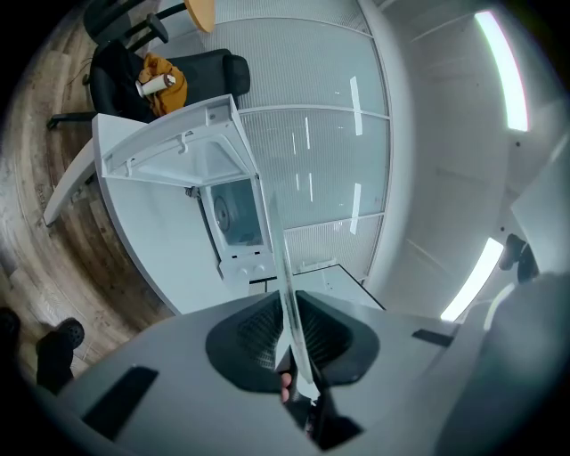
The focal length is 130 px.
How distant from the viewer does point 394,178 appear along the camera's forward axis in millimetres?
1408

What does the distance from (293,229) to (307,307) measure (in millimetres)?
1308

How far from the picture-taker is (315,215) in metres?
1.389

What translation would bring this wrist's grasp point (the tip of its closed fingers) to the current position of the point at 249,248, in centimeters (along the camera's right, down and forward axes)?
(-16.2, 4.0, 43.4)

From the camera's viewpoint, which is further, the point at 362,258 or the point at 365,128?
the point at 362,258

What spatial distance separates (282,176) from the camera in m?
1.174

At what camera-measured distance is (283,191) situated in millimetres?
1229

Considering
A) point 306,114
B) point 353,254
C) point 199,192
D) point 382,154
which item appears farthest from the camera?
point 353,254

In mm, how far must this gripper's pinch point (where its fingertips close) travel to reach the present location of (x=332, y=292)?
1235

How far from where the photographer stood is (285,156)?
110.8 centimetres

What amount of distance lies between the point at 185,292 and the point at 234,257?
25.3 centimetres

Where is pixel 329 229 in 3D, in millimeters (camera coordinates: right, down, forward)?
(489, 31, 1486)

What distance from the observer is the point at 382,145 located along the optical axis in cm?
121.7

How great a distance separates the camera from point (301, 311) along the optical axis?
9.6 cm

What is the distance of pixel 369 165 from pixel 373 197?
39.2 centimetres

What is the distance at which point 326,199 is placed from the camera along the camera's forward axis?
4.394 feet

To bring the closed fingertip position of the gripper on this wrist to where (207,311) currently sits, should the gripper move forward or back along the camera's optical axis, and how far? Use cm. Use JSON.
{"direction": "back", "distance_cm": 4.4}

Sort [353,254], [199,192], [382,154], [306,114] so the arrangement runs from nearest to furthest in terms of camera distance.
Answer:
[199,192] < [306,114] < [382,154] < [353,254]

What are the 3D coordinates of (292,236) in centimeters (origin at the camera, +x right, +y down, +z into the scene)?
(6.0, 10.5, 142.5)

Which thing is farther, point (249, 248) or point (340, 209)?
point (340, 209)

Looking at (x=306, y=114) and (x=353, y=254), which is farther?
(x=353, y=254)

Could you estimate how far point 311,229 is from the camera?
1437 millimetres

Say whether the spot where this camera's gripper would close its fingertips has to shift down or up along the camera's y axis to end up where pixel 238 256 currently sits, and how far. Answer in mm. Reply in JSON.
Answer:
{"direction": "down", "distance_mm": 74}

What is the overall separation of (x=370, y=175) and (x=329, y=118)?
773mm

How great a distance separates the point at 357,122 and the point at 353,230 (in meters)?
1.216

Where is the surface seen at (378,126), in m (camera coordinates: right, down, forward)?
(1.028, -1.117, 1.122)

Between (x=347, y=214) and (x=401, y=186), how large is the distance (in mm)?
953
